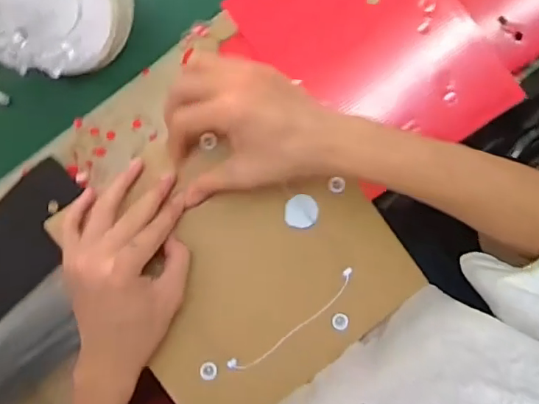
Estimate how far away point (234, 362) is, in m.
0.421
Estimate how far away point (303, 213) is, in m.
0.430
